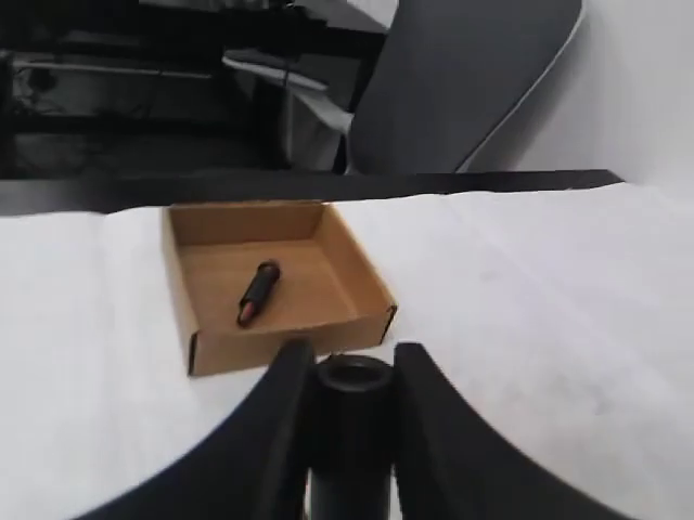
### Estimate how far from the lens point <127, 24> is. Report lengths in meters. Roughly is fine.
Roughly 1.13 m.

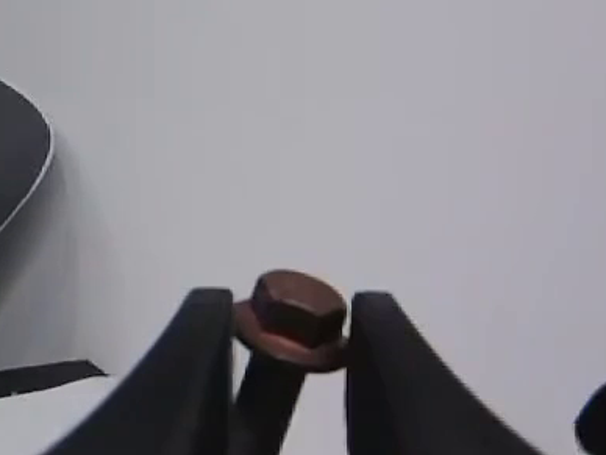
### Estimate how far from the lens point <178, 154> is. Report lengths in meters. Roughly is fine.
Roughly 0.92 m.

